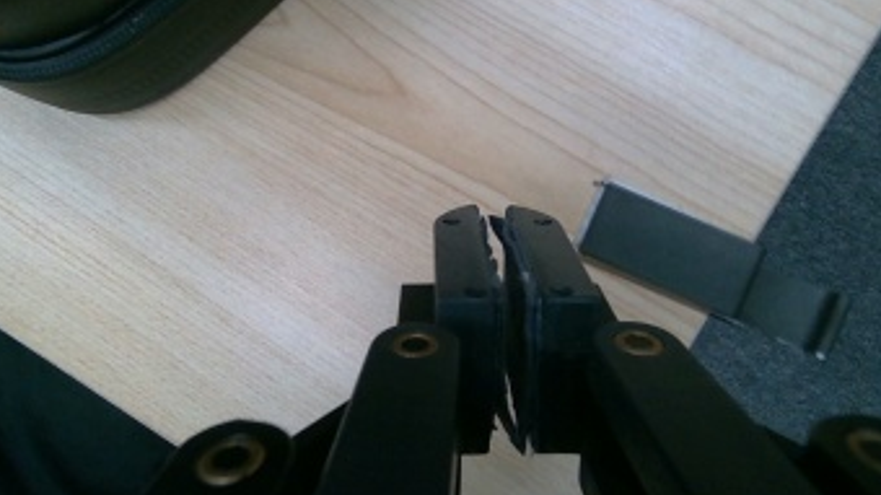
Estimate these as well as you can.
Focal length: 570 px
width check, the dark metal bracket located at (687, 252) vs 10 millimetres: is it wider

yes

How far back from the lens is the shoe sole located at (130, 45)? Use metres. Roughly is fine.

Depth: 0.13 metres.

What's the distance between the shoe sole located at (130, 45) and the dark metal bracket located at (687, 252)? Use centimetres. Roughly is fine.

About 15 centimetres apart.

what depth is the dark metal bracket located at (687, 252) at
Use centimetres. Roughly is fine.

15 centimetres.

